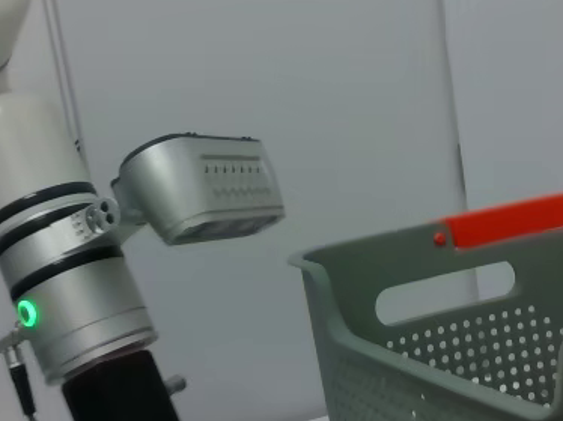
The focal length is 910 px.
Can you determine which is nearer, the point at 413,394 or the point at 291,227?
the point at 413,394

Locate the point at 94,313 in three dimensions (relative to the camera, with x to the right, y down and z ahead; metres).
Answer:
(-0.094, 0.052, 0.457)

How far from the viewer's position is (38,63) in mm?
758

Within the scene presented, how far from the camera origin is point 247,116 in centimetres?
81.3

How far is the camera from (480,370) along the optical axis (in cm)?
63.9

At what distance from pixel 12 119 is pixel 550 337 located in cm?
40.0

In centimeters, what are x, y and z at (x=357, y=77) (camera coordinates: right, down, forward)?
(7.0, -12.3, 84.0)

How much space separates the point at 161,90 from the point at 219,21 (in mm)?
79

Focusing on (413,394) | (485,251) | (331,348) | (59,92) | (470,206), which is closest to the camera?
(413,394)

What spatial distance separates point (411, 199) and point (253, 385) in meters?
0.230

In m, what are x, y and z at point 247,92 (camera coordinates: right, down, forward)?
(-0.030, -0.105, 0.811)

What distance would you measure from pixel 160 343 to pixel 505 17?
16.17 inches

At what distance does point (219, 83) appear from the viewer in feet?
2.635

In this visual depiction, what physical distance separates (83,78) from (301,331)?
0.301 metres

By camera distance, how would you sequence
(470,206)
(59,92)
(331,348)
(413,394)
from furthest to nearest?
(470,206)
(59,92)
(331,348)
(413,394)

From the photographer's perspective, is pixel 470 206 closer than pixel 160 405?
No

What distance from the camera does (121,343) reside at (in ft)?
1.493

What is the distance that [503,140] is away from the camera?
814mm

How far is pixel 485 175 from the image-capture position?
847 millimetres

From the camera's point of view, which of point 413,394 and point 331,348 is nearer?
point 413,394

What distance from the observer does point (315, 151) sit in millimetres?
835

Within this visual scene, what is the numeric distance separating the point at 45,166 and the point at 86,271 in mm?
63

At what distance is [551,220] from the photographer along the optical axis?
0.653 meters
